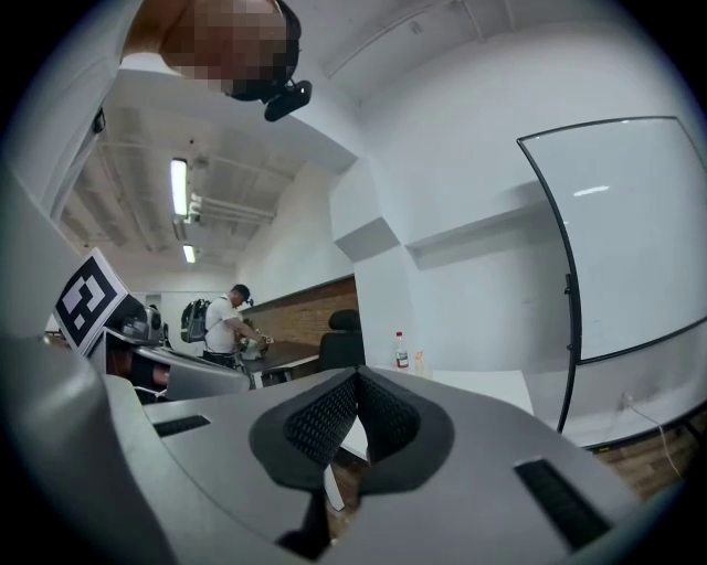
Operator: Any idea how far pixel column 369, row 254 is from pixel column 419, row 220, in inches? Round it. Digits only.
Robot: 14
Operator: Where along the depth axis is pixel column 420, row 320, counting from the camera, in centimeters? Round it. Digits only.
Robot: 87
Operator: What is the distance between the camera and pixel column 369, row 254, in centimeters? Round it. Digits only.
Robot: 103
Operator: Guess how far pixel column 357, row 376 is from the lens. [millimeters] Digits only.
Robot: 102
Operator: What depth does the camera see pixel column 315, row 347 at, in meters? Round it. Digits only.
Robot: 1.76
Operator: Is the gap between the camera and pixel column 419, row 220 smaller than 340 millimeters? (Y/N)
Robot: N.
